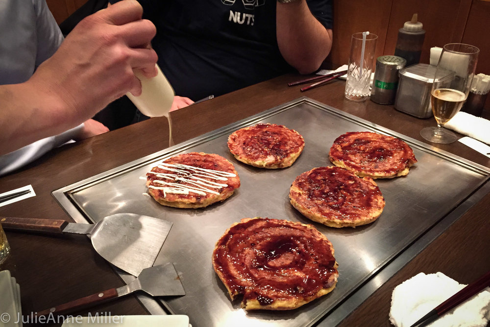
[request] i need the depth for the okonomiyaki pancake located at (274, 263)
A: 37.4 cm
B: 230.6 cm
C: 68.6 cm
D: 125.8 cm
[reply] C
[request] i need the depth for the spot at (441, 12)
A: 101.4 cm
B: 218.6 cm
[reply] A
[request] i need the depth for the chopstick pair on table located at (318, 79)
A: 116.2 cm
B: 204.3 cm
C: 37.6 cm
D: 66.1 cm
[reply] A
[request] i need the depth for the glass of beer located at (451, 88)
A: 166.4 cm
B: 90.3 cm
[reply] B
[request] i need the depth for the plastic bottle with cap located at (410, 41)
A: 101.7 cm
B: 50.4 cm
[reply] A
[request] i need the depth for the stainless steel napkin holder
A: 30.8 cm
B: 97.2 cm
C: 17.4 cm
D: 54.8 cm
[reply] B
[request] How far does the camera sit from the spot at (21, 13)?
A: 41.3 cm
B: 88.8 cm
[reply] B
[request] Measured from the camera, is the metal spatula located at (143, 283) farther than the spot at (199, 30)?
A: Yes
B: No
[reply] B
